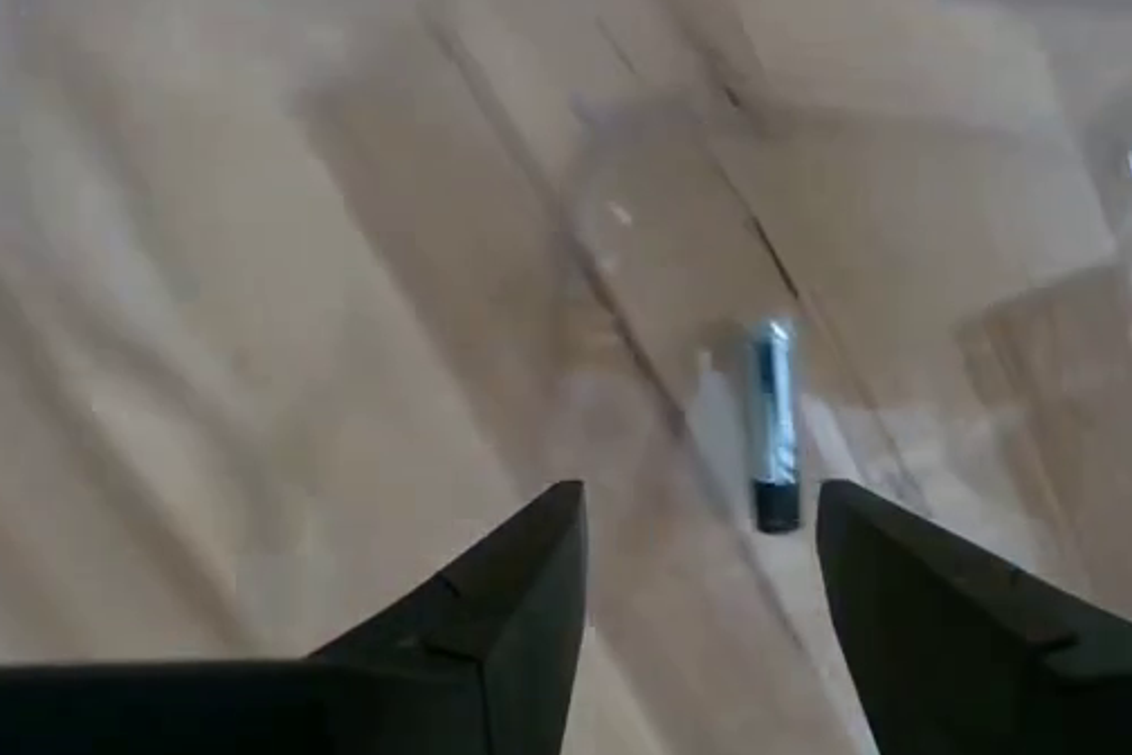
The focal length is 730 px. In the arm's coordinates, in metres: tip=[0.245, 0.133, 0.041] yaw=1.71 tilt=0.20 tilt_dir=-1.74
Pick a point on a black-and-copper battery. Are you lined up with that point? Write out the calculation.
Black-and-copper battery: at (773, 335)
Spot straight below the gripper: (740, 404)
Offset right in the picture: about 0.006 m
Offset up in the picture: about 0.015 m
Picture right, in the arm's axes = (cos(yaw), sin(yaw)) = (cos(1.71), sin(1.71)) = (-0.139, 0.990)
Picture up, in the arm's axes = (-sin(yaw), cos(yaw)) = (-0.990, -0.139)
Move = offset right * picture right + offset up * picture up = 0.006 * (-0.139, 0.990) + 0.015 * (-0.990, -0.139) = (-0.016, 0.004) m
Target = tip + move = (0.245, 0.133) + (-0.016, 0.004) = (0.229, 0.137) m
Distance to move = sqrt((-0.016)^2 + 0.004^2) = 0.016 m
Lined up (within 0.02 m)? 0.016 < 0.02, so yes
